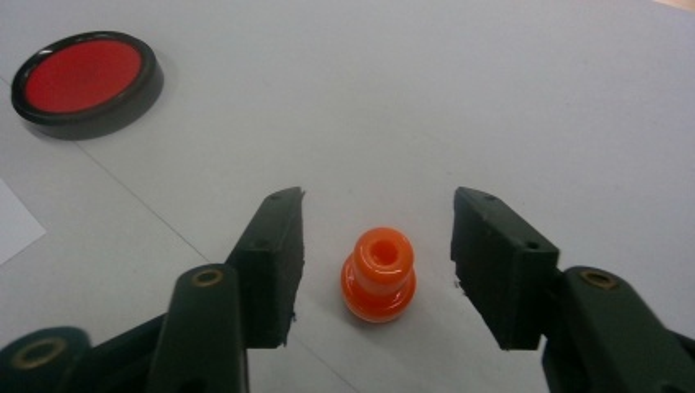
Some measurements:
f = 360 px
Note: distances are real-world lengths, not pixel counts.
### Pixel [23, 110] to pixel [240, 105], how far?
~9.9 cm

### How much more depth does pixel [341, 180] have than pixel [559, 370]?
~9.8 cm

### Estimate the camera's range to pixel [240, 105].
~18.6 cm

### Estimate the distance between the camera and pixel [422, 308].
~13.3 cm

### Who is nearer to the camera, pixel [23, 110] or pixel [256, 344]?
Pixel [256, 344]

### Kindly provide the distance between pixel [341, 180] and pixel [559, 370].
~11.3 cm

